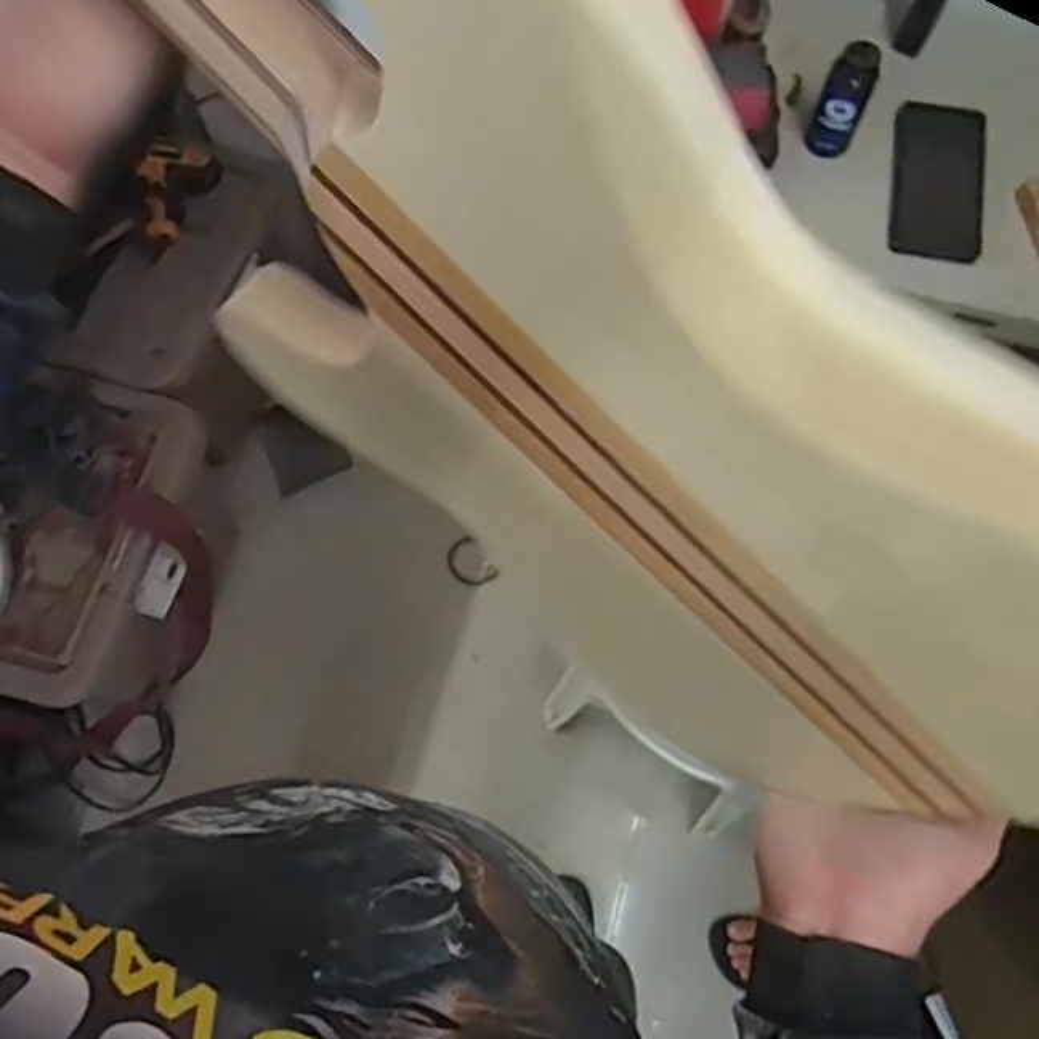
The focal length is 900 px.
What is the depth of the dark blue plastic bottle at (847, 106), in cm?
75.8
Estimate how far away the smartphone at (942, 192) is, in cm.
79.9
